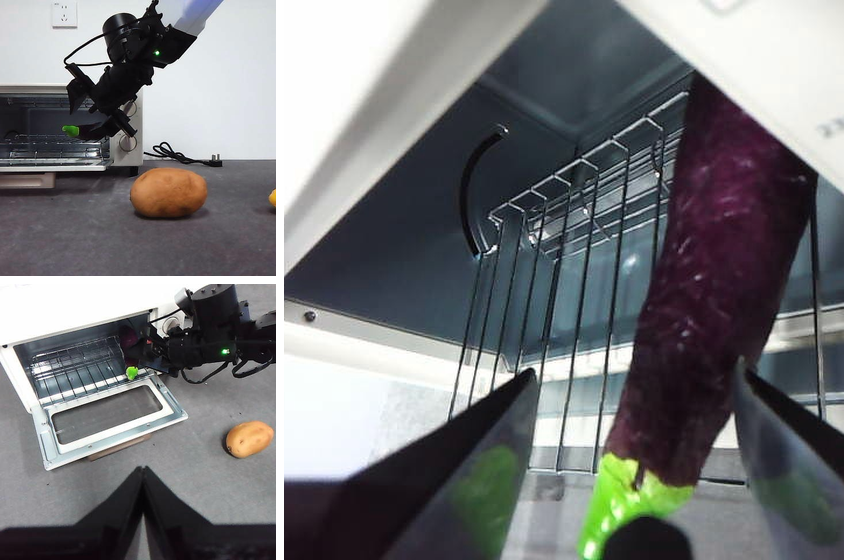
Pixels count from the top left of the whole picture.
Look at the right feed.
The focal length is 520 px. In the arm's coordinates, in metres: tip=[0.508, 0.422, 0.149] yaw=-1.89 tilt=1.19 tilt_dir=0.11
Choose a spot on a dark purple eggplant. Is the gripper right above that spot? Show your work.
Dark purple eggplant: pixel (724, 281)
Going straight down, the gripper lands at: (639, 379)
Offset right in the image ≈ 0.028 m
Offset up in the image ≈ 0.019 m
Image right, in the arm's axes = (cos(yaw), sin(yaw)) = (cos(-1.89), sin(-1.89)) = (-0.314, -0.949)
Image up, in the arm's axes = (-sin(yaw), cos(yaw)) = (0.949, -0.314)
Move = offset right * image right + offset up * image up = 0.028 * (-0.314, -0.949) + 0.019 * (0.949, -0.314) = (0.009, -0.033) m
Goal = tip + move = (0.508, 0.422) + (0.009, -0.033) = (0.517, 0.389) m
Distance to move = sqrt(0.009^2 + (-0.033)^2) = 0.034 m
Lined up (within 0.02 m)? 0.034 >= 0.02, so no
